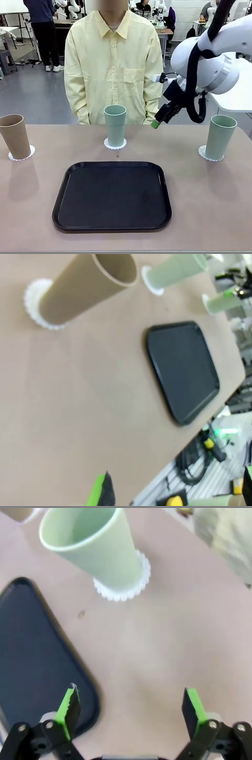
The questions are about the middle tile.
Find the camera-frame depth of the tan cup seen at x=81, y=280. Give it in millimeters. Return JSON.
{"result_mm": 292}
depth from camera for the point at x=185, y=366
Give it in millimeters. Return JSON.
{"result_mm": 671}
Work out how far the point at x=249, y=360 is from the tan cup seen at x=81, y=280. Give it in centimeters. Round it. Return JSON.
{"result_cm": 261}
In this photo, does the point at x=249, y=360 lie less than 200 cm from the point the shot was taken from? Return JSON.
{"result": false}
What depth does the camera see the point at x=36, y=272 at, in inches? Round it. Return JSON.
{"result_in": 17}
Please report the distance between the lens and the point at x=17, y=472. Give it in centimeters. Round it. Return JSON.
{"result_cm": 30}
